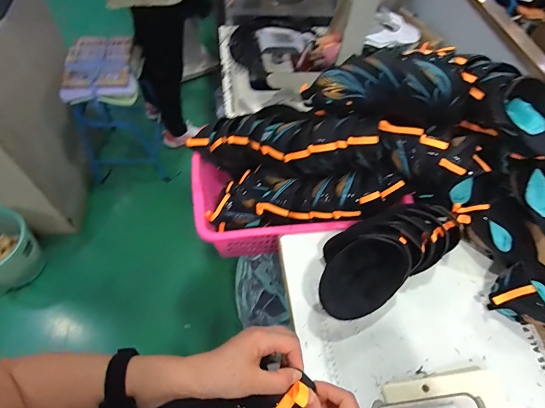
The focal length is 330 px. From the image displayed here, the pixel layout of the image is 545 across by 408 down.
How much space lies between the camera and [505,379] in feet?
2.036

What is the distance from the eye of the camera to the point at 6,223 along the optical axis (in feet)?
3.972

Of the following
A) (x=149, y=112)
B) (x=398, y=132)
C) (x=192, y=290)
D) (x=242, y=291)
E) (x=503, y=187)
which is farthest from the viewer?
(x=149, y=112)

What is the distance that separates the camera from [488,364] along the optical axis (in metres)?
0.626

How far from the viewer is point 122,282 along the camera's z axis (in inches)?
58.12

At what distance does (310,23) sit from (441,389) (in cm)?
119.1

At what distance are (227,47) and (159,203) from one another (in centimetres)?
82.7

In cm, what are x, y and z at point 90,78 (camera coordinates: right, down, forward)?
(-66.8, -46.1, 119.2)

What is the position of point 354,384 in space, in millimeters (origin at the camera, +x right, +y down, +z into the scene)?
(146, 323, 589)

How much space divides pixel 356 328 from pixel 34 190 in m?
1.219

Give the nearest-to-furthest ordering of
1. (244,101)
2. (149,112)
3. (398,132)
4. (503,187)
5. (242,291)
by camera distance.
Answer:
(398,132)
(503,187)
(244,101)
(242,291)
(149,112)

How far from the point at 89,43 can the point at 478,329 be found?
1554 millimetres

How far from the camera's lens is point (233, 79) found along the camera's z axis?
3.490 feet

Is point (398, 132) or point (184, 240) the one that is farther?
point (184, 240)

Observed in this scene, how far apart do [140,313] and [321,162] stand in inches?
46.01

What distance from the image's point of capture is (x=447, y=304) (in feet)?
2.230

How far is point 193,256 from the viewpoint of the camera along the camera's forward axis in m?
1.588

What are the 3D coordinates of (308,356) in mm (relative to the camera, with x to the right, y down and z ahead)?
(65, 279, 602)

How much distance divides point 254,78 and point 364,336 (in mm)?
954

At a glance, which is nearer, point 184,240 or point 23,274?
point 23,274

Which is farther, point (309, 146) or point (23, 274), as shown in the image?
point (23, 274)

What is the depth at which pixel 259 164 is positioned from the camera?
0.809 metres

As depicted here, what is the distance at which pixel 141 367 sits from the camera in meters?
0.344
